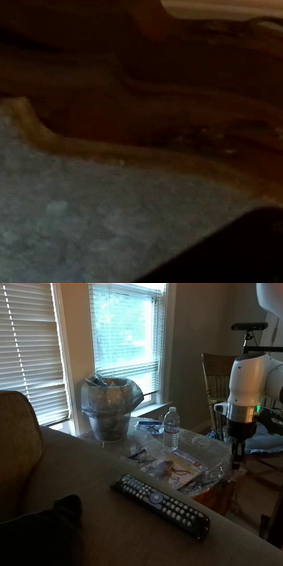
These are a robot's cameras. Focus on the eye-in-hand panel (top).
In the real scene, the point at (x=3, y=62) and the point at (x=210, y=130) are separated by 5.0 inches, point to point.
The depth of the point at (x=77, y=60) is 16.0 inches.
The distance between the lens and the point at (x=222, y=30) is 16.5 inches.
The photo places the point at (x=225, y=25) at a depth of 16.9 inches.
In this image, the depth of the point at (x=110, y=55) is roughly 16.0 inches.
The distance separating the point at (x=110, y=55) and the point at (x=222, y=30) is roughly 2.9 inches.
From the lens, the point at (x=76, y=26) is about 16.2 inches away.
